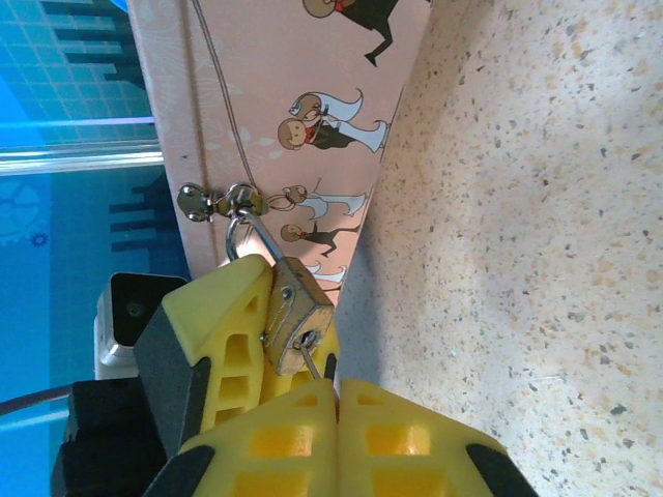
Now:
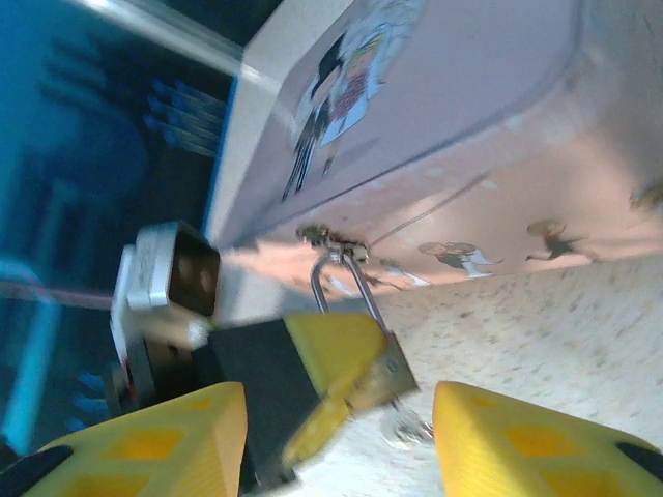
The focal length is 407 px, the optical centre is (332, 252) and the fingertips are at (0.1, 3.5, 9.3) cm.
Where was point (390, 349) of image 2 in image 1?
[283, 277]
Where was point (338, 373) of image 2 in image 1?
[207, 334]
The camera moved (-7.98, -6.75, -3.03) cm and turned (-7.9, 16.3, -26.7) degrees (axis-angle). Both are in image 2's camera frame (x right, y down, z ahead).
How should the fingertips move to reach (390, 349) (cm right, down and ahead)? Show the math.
In image 1: (283, 277)
Lens distortion: small
Without the rotation = (283, 277) rotated by (7.9, -16.3, 26.7) degrees = (168, 167)
Disparity in x = 168 - 390 = -222 px
Pixels from centre = 168 - 332 = -164 px
Depth = (focal length * move right - pixels from centre * move ahead) / disparity = (407 * (-7.98) - (-164) * (-3.03)) / (-222) = (-3247.86 - 496.92) / (-222) = -3744.78 / (-222) = 16.9 cm
Right of the camera = (x - centre x) * depth / focal length = (390 - 332) * 16.9 / 407 = 2.4 cm
Down from the camera = (y - centre y) * depth / focal length = (349 - 252) * 16.9 / 407 = 4.0 cm
Offset = (right, down, depth) - fingertips = (2.4, 4.0, 16.9) - (0.1, 3.5, 9.3) = (2.3, 0.5, 7.6) cm
If I closed now, would that point be between the fingertips? no
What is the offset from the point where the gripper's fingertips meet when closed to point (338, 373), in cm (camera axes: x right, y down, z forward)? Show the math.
In image 1: (207, 334)
Lens distortion: small
Without the rotation = (207, 334) rotated by (7.9, -16.3, 26.7) degrees = (55, 184)
Disparity in x = 55 - 338 = -283 px
Pixels from centre = 55 - 332 = -277 px
Depth = (focal length * move right - pixels from centre * move ahead) / disparity = (407 * (-7.98) - (-277) * (-3.03)) / (-283) = (-3247.86 - 839.31) / (-283) = -4087.17 / (-283) = 14.4 cm
Right of the camera = (x - centre x) * depth / focal length = (338 - 332) * 14.4 / 407 = 0.2 cm
Down from the camera = (y - centre y) * depth / focal length = (373 - 252) * 14.4 / 407 = 4.3 cm
Offset = (right, down, depth) - fingertips = (0.2, 4.3, 14.4) - (0.1, 3.5, 9.3) = (0.1, 0.8, 5.1) cm
If I closed now, would that point be between the fingertips? no
